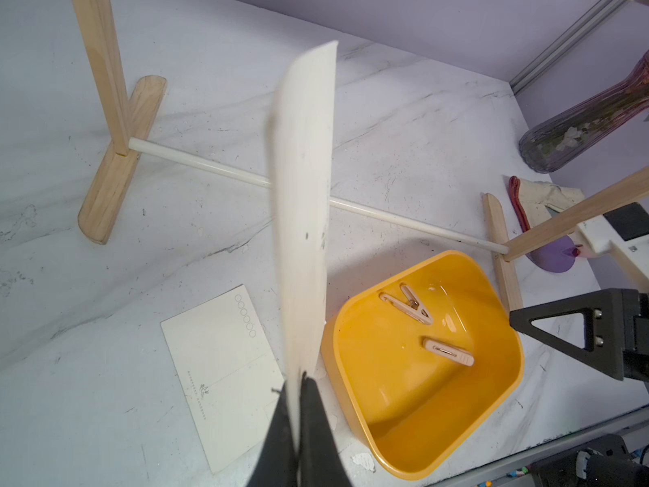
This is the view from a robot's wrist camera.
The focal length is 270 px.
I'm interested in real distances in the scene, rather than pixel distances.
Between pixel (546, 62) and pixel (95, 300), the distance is 1.021 m.
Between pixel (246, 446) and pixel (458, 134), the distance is 0.622 m.
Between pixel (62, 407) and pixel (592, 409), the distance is 0.708 m.
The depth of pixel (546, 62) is 0.718 m.
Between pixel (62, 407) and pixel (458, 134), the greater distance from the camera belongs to pixel (458, 134).
